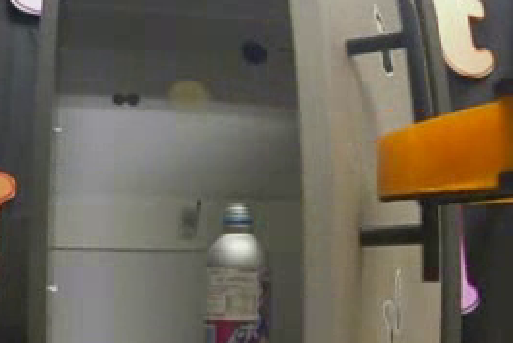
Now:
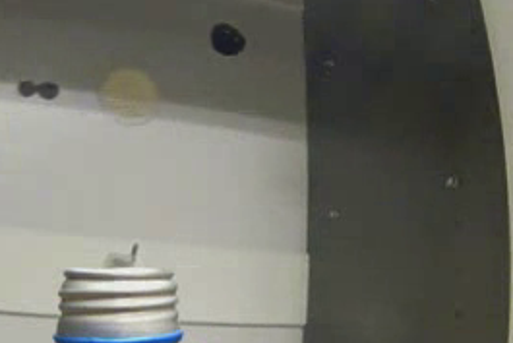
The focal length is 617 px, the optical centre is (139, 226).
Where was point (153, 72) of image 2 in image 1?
[204, 81]
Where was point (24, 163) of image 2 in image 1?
[124, 152]
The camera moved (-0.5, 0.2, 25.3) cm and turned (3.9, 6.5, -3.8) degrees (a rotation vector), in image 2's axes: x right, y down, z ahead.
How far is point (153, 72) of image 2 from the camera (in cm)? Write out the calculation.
Match in image 1: (204, 81)
Lens distortion: too large to triangulate
Depth by eye: about 53.4 cm
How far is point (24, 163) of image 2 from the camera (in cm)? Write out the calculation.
Match in image 1: (124, 152)
Lens distortion: too large to triangulate
Depth by eye: about 48.6 cm
